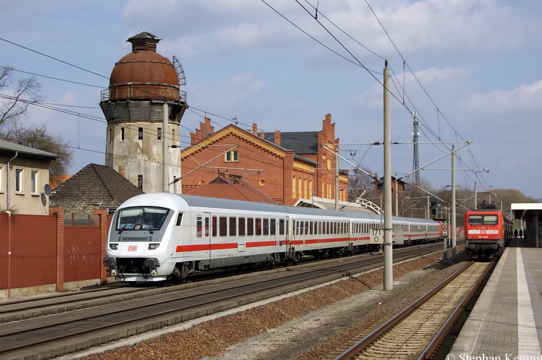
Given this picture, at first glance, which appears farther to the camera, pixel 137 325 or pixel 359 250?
pixel 359 250

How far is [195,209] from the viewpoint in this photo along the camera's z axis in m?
22.6

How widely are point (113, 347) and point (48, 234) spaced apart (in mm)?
11293

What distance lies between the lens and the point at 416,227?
6933 cm

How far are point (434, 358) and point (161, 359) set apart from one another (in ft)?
14.5

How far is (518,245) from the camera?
70.0 meters

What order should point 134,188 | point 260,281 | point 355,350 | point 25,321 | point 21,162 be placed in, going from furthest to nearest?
point 134,188, point 21,162, point 260,281, point 25,321, point 355,350

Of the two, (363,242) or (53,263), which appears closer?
(53,263)

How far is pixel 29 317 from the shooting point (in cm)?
1480

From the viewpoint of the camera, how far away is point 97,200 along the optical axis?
3522 cm

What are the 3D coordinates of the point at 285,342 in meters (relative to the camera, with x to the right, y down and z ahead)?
(0.28, 3.21, 13.21)

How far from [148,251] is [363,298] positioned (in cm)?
684

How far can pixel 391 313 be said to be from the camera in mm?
16603

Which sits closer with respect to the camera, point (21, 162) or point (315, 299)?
point (315, 299)

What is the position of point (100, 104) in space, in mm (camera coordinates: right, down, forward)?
(-12845, -5718, 50332)

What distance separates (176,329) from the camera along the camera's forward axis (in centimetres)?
1293

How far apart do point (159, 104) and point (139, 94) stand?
5.25 ft

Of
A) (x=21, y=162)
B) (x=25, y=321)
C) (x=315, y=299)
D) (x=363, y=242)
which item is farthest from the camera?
(x=363, y=242)

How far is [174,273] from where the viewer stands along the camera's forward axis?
21.5 metres

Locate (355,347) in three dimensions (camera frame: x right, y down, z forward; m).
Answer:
(1.45, 2.87, 11.43)

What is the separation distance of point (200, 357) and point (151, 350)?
2.96ft

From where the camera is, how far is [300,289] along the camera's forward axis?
67.4 feet

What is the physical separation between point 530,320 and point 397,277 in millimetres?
14758
